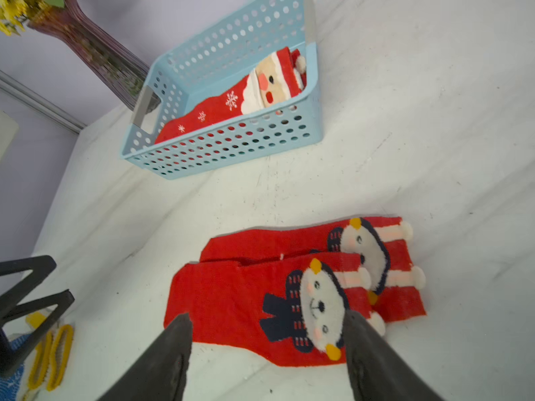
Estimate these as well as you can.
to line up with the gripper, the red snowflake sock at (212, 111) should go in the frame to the right.
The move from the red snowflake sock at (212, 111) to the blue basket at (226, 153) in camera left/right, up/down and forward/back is 0.02 metres right, 0.06 metres down and 0.02 metres back.
